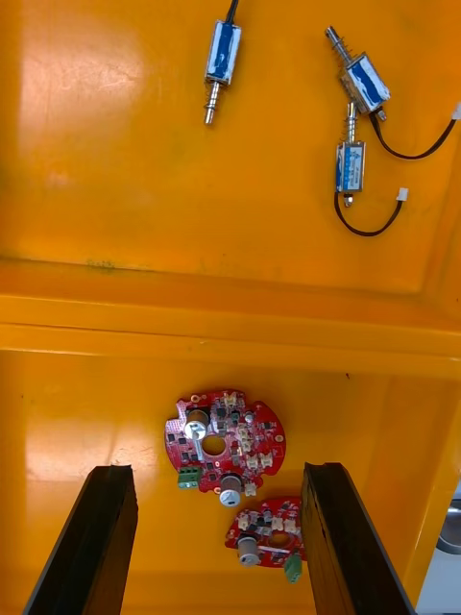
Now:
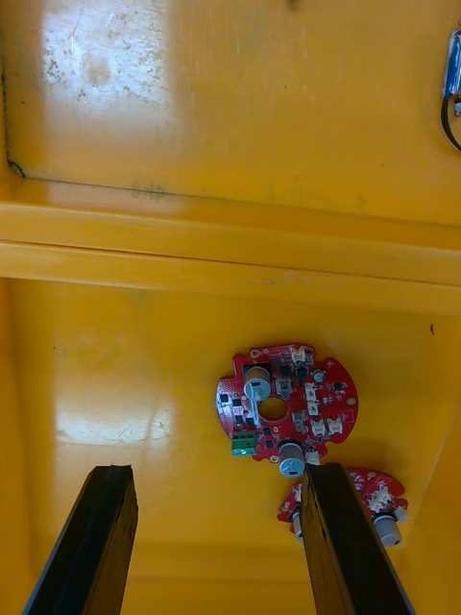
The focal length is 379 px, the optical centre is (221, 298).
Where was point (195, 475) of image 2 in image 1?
[149, 507]
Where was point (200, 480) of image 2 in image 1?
[153, 512]
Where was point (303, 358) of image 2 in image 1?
[234, 403]
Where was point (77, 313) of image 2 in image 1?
[42, 367]
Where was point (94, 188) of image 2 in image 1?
[56, 265]
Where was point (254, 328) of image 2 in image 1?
[195, 376]
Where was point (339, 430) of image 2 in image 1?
[269, 464]
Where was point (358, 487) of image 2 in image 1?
[293, 514]
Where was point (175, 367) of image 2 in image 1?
[127, 411]
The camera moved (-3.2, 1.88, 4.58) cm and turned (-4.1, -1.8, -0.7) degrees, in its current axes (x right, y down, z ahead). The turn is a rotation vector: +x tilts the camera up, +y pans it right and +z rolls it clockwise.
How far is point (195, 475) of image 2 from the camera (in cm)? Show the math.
Match in image 1: (149, 507)
Lens distortion: small
Without the rotation = (149, 507) rotated by (4.1, 1.8, 0.7) degrees = (161, 471)
Disparity in x = 161 - 195 = -34 px
Pixels from centre = 161 - 221 = -60 px
Depth = (focal length · move right - pixels from centre · move ahead) / disparity = (379 · (-3.2) - (-60) · 4.58) / (-34) = (-1212.8 - (-274.8)) / (-34) = -938 / (-34) = 27.6 cm
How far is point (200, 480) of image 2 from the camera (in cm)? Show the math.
Match in image 1: (153, 512)
Lens distortion: small
Without the rotation = (153, 512) rotated by (4.1, 1.8, 0.7) degrees = (165, 476)
Disparity in x = 165 - 200 = -35 px
Pixels from centre = 165 - 221 = -56 px
Depth = (focal length · move right - pixels from centre · move ahead) / disparity = (379 · (-3.2) - (-56) · 4.58) / (-35) = (-1212.8 - (-256.48)) / (-35) = -956.32 / (-35) = 27.3 cm
